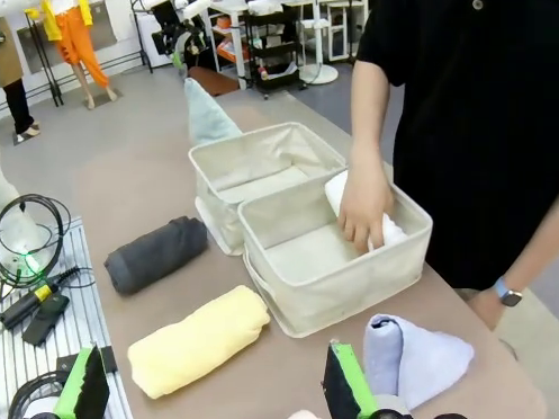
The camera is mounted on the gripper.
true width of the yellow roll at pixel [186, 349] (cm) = 9.2
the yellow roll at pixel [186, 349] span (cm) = 23.5
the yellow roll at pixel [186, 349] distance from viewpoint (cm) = 60.1
